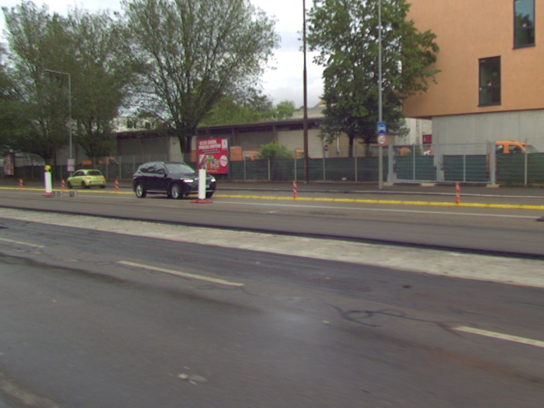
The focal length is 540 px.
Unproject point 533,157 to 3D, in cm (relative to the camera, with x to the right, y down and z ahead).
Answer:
(1234, -211, 2468)

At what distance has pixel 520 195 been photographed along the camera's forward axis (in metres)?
23.7

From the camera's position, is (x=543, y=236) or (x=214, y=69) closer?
(x=543, y=236)

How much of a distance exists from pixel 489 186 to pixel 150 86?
86.4 feet

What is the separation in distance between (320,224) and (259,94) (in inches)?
1279

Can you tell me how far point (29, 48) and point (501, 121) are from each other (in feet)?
163

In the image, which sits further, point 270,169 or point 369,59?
point 270,169

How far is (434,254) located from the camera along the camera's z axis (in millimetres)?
8885

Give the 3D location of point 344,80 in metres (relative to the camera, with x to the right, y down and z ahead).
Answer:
(4.15, -6.92, 30.59)

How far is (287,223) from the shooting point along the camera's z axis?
13355mm

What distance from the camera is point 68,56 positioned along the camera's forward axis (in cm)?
5208

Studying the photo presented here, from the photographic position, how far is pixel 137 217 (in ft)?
56.0

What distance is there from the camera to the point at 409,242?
31.8ft

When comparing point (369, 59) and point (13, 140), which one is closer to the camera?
point (369, 59)

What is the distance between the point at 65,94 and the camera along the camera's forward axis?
187ft

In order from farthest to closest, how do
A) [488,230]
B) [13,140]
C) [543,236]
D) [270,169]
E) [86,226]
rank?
[13,140] > [270,169] > [86,226] > [488,230] > [543,236]

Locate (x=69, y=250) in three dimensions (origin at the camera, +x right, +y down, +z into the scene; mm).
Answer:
(-3946, 875, 11091)

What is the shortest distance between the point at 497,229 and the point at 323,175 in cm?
2361

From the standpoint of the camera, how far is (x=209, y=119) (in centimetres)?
4416

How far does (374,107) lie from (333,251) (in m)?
21.9

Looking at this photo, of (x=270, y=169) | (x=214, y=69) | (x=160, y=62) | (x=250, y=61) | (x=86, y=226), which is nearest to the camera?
(x=86, y=226)

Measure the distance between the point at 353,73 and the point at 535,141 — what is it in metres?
11.0

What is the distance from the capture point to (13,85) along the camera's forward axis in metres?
64.0
